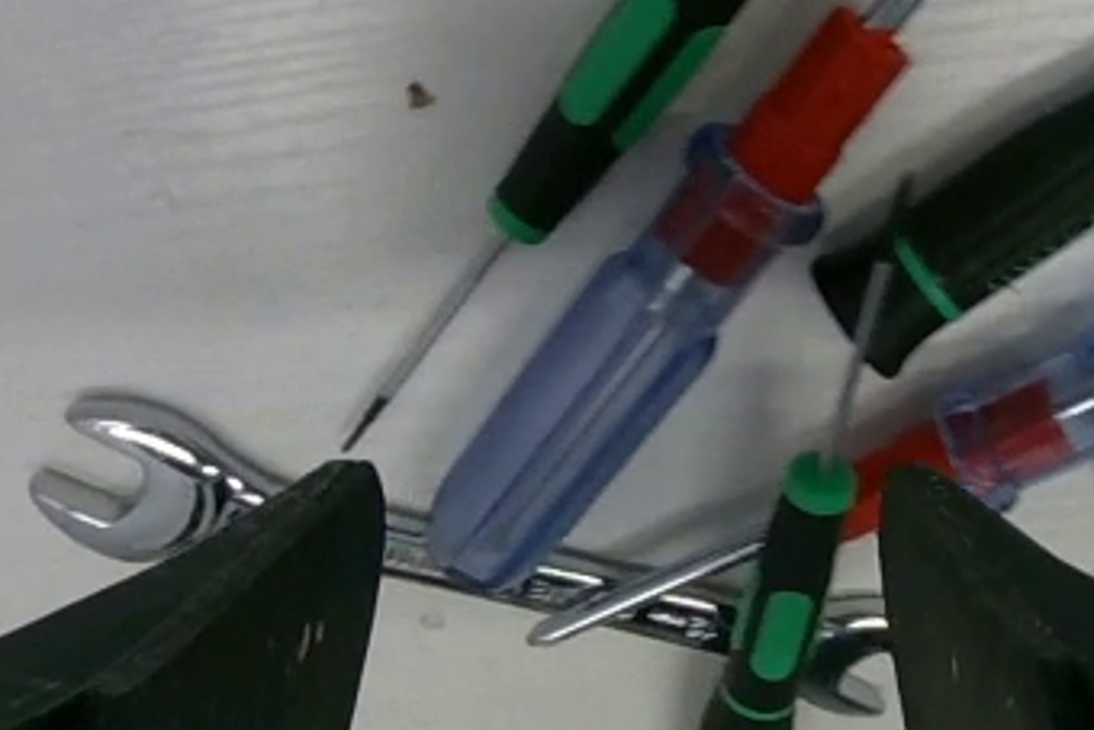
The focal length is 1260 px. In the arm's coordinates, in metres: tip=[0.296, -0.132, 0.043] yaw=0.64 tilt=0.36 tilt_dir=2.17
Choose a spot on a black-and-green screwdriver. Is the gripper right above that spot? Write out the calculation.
Black-and-green screwdriver: at (764, 670)
Going straight down, the gripper lands at: (628, 373)
Offset right in the image ≈ 0.020 m
Offset up in the image ≈ -0.052 m
Image right, in the arm's axes = (cos(yaw), sin(yaw)) = (cos(0.64), sin(0.64)) = (0.802, 0.597)
Image up, in the arm's axes = (-sin(yaw), cos(yaw)) = (-0.597, 0.802)
Move = offset right * image right + offset up * image up = 0.020 * (0.802, 0.597) + (-0.052) * (-0.597, 0.802) = (0.047, -0.030) m
Target = tip + move = (0.296, -0.132) + (0.047, -0.030) = (0.343, -0.162) m
Length of the move = sqrt(0.047^2 + (-0.030)^2) = 0.056 m
Lined up (within 0.02 m)? 0.056 >= 0.02, so no
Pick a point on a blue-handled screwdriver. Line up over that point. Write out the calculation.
Blue-handled screwdriver: at (619, 381)
Going straight down, the gripper lands at: (628, 373)
Offset right in the image ≈ -0.001 m
Offset up in the image ≈ -0.002 m
Image right, in the arm's axes = (cos(yaw), sin(yaw)) = (cos(0.64), sin(0.64)) = (0.802, 0.597)
Image up, in the arm's axes = (-sin(yaw), cos(yaw)) = (-0.597, 0.802)
Move = offset right * image right + offset up * image up = -0.001 * (0.802, 0.597) + (-0.002) * (-0.597, 0.802) = (0.000, -0.002) m
Target = tip + move = (0.296, -0.132) + (0.000, -0.002) = (0.296, -0.134) m
Length of the move = sqrt(0.000^2 + (-0.002)^2) = 0.002 m
Already lined up (within 0.02 m)? 0.002 < 0.02, so yes
